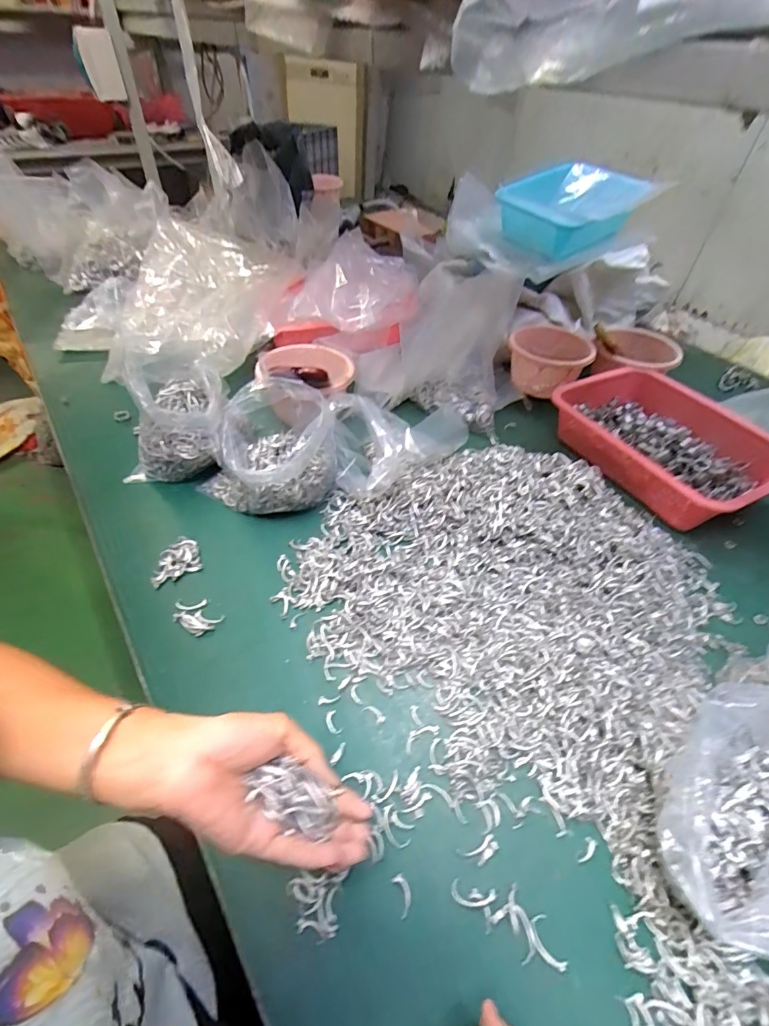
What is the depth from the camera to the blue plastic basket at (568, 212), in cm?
85.5
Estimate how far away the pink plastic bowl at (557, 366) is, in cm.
84.6
